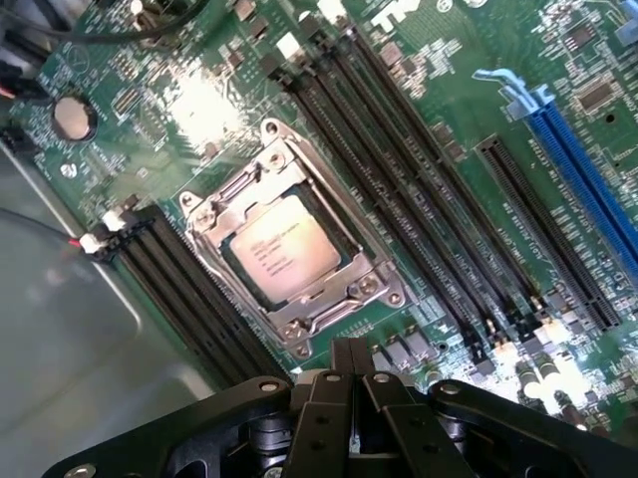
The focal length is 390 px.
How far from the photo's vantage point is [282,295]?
18.8 centimetres

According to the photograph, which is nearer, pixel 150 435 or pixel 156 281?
pixel 150 435

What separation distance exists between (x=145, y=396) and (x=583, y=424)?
209mm

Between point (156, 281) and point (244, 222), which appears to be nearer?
point (244, 222)

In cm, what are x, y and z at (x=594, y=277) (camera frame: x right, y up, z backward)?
(11.4, -1.4, -16.1)

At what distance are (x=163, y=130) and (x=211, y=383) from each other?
0.141 m

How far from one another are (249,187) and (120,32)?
0.094m

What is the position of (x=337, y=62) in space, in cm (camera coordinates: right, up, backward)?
(0.8, 7.3, -15.7)

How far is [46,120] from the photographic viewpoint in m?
0.202

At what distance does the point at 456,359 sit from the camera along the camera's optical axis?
185mm

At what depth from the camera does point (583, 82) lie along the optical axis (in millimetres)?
143

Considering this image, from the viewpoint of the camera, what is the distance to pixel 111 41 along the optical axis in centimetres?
15.9

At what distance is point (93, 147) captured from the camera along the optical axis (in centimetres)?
20.0

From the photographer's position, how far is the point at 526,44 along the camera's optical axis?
0.473 feet

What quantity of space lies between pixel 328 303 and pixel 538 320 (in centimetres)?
8.9

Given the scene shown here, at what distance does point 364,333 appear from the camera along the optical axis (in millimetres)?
191

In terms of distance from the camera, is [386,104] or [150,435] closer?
[150,435]
